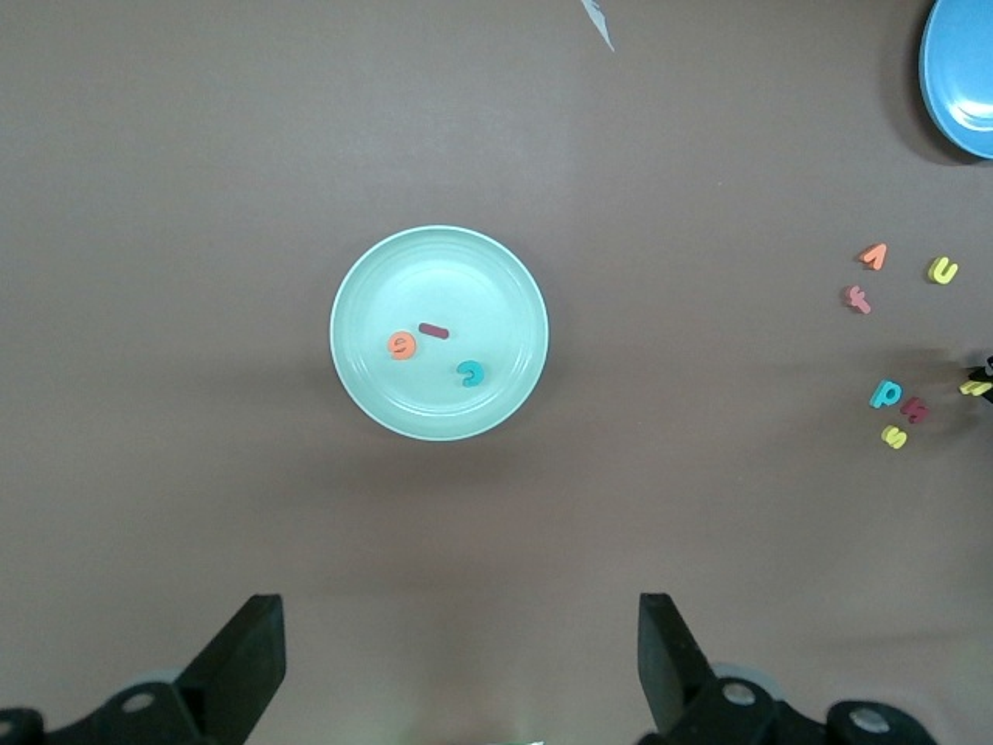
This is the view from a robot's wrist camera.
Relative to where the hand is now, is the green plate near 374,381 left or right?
left
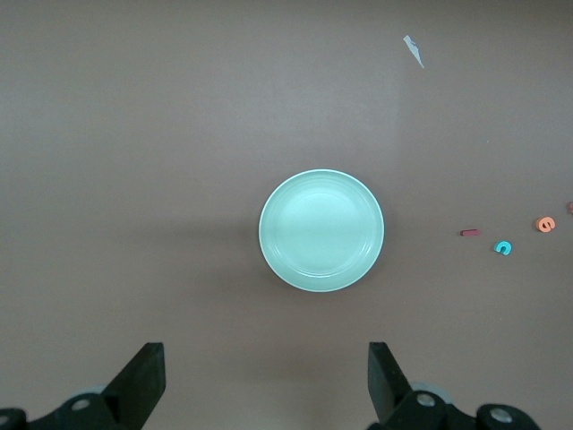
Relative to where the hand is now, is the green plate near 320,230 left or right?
right
